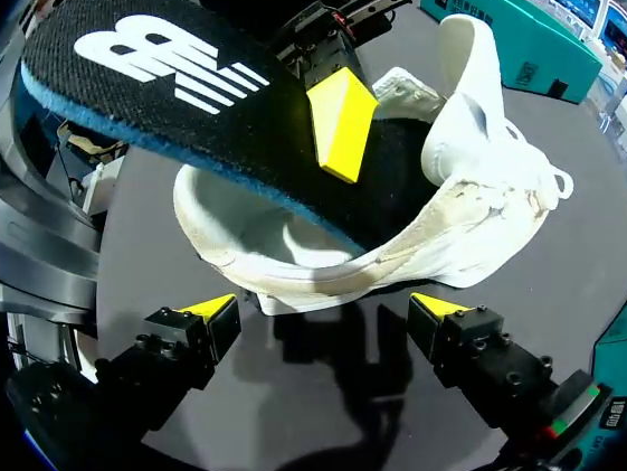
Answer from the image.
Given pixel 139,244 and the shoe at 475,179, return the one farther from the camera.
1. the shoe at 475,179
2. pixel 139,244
2.
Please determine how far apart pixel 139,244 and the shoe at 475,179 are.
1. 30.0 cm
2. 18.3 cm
1.
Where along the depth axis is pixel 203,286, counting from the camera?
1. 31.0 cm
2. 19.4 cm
2.
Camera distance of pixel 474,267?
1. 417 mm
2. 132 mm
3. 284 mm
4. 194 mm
2.
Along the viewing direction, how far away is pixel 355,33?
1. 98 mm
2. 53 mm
1.
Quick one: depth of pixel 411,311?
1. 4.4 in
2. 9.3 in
1.
